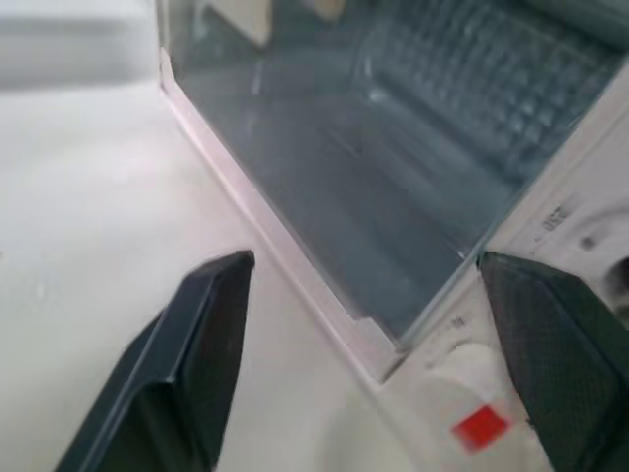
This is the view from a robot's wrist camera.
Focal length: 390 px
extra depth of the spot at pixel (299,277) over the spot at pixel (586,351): 0.161 m
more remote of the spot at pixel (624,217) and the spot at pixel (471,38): the spot at pixel (471,38)
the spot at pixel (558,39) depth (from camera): 0.263 m
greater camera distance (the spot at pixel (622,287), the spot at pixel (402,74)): the spot at pixel (402,74)
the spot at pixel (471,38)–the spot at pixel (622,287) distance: 0.285 m
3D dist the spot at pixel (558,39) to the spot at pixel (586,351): 0.281 m
